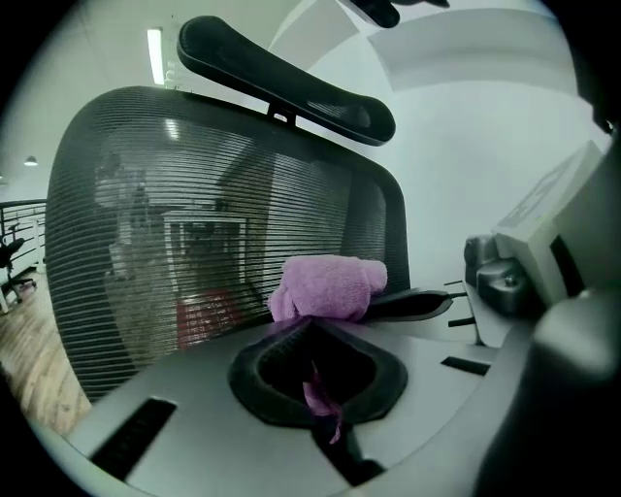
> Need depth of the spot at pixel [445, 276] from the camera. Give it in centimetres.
Roughly 31.8 centimetres from the viewpoint.
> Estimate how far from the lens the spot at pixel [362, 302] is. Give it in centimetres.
The camera is 10.7 centimetres from the spot at pixel [362, 302].
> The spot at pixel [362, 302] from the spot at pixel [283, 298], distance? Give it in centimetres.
The distance is about 6.2 centimetres.
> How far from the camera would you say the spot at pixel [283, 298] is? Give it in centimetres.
About 11.3 centimetres.
